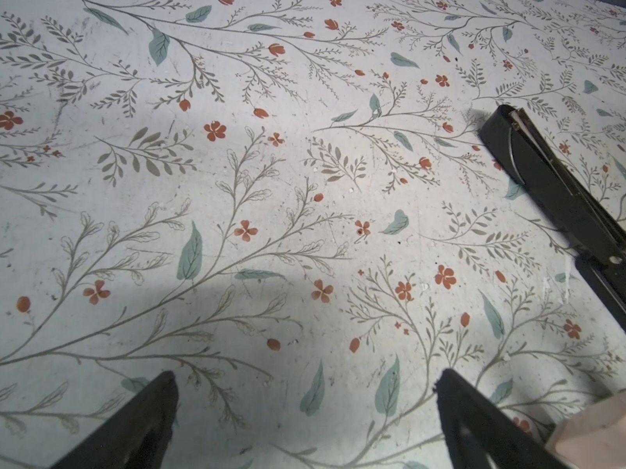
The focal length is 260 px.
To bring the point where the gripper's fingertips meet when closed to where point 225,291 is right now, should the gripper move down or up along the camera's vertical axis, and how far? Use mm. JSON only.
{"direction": "up", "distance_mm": 18}

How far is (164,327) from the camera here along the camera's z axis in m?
0.144

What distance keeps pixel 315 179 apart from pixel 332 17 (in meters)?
0.191

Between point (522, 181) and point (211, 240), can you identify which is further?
point (522, 181)

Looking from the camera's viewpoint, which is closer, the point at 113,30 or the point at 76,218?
the point at 76,218

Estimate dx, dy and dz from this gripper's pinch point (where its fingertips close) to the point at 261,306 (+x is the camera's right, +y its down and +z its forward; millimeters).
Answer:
(-28, -10, 65)

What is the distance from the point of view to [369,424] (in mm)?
149

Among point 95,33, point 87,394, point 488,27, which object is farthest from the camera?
point 488,27

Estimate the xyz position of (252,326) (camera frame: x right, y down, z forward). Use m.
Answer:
(-0.036, 0.051, 0.155)

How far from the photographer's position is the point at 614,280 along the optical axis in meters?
0.212

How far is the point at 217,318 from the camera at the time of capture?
0.152 meters

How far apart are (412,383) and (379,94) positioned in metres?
0.225

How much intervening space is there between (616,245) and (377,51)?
0.834ft

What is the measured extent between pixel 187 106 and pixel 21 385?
0.181m

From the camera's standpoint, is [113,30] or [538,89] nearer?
[113,30]

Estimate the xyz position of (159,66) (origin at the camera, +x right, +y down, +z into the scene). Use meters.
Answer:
(-0.122, -0.125, 0.207)

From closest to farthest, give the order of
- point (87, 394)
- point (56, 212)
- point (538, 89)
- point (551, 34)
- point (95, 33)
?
point (87, 394), point (56, 212), point (95, 33), point (538, 89), point (551, 34)

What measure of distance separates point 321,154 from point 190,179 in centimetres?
9.9

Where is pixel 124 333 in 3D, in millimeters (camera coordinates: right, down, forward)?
(-101, 50, 139)

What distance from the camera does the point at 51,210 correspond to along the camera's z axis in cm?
15.3

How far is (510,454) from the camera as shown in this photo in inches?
2.50

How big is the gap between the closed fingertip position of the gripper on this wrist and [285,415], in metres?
0.064

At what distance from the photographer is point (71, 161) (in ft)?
0.542

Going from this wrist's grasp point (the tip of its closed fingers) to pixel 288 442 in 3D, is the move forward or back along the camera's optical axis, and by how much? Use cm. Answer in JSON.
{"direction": "forward", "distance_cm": 4.4}

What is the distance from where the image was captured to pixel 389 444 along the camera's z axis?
0.486 feet

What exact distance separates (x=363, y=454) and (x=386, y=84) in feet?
0.904

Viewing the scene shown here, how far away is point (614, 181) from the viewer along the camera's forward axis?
10.92 inches
